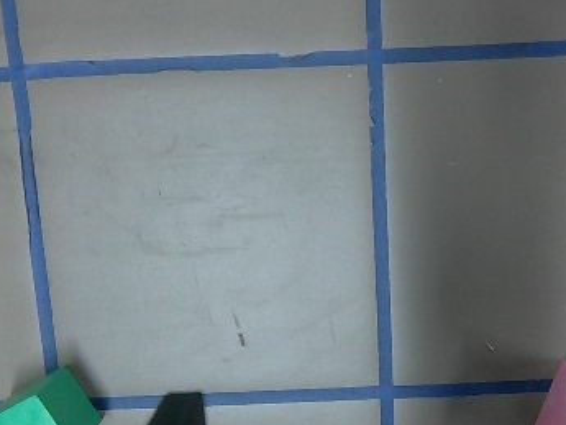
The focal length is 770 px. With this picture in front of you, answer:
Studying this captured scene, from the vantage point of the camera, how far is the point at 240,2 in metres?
0.51

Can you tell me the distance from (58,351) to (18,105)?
17.4cm

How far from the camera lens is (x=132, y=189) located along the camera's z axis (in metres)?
0.54

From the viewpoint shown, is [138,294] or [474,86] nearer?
[474,86]

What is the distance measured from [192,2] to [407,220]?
20.2 cm

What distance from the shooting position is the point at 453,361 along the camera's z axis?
534 millimetres

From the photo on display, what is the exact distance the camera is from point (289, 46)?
1.672 ft

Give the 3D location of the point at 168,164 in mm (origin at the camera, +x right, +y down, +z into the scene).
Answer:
(-77, -32, 534)

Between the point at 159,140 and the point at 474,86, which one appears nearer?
the point at 474,86

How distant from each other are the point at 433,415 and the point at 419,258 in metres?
0.12

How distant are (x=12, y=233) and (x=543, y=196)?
0.37 metres

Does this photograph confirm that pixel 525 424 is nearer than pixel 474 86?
No

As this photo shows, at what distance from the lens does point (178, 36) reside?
1.697 feet

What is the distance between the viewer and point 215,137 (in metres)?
0.53

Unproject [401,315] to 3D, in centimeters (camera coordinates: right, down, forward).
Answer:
(8.3, 7.3, 53.3)

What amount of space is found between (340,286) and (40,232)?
210mm

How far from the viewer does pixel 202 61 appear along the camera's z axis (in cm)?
51.8

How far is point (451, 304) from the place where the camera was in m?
0.53

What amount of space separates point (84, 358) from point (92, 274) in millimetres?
62

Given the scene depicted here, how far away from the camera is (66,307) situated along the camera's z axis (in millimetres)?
561

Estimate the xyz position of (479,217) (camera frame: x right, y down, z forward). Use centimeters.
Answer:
(13.4, 0.3, 51.4)
